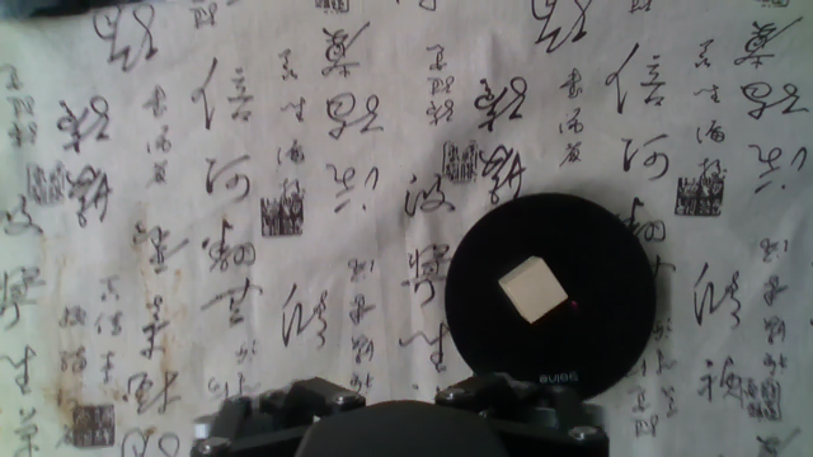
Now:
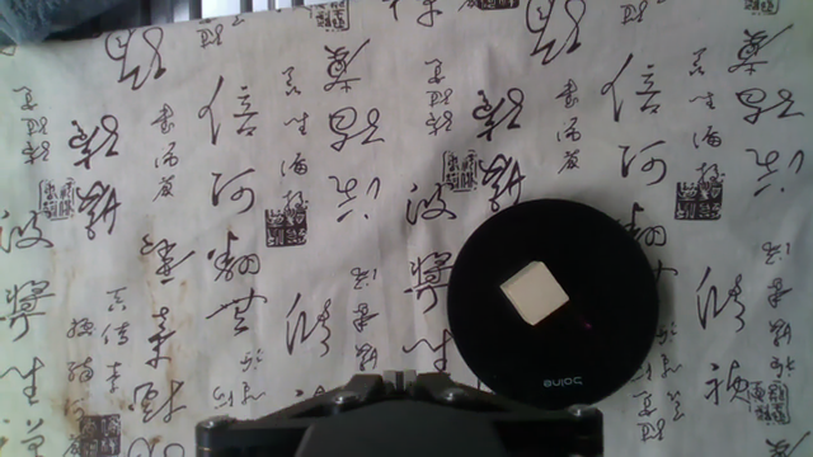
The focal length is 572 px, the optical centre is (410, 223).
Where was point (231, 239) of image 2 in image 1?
[226, 228]
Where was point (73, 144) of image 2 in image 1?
[61, 126]
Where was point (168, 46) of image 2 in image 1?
[159, 25]
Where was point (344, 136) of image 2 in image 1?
[342, 123]
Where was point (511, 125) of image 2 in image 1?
[513, 115]
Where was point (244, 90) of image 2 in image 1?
[239, 73]
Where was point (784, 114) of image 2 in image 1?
[788, 110]
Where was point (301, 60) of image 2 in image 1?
[298, 42]
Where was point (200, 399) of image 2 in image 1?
[194, 390]
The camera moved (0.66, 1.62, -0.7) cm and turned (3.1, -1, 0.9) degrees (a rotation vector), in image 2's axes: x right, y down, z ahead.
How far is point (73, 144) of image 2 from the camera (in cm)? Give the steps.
In image 1: (61, 126)
Lens distortion: small
With the camera's turn undone = (61, 126) rotated by (-3.1, 1, -0.9) degrees = (76, 164)
Parallax in y = 164 − 144 = 20 px
Pixels from centre = 164 − 223 = -59 px
Depth = (focal length × move down − pixels from centre × move ahead) ÷ parallax = (572 × 1.62 − (-59) × (-0.7)) ÷ 20 = (926.64 − 41.3) ÷ 20 = 885.34 ÷ 20 = 44.3 cm
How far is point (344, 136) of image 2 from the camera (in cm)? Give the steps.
In image 1: (342, 123)
Lens distortion: small
With the camera's turn undone = (342, 123) rotated by (-3.1, 1, -0.9) degrees = (351, 156)
Parallax in y = 156 − 136 = 20 px
Pixels from centre = 156 − 223 = -67 px
Depth = (focal length × move down − pixels from centre × move ahead) ÷ parallax = (572 × 1.62 − (-67) × (-0.7)) ÷ 20 = (926.64 − 46.9) ÷ 20 = 879.74 ÷ 20 = 44.0 cm
